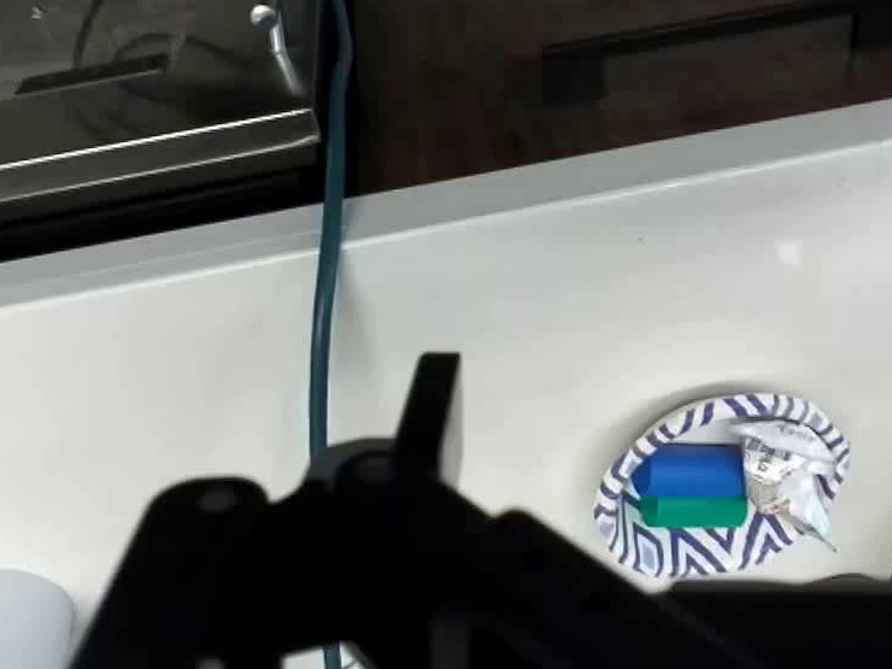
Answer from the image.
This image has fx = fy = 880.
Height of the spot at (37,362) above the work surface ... 0cm.
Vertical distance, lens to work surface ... 35cm.
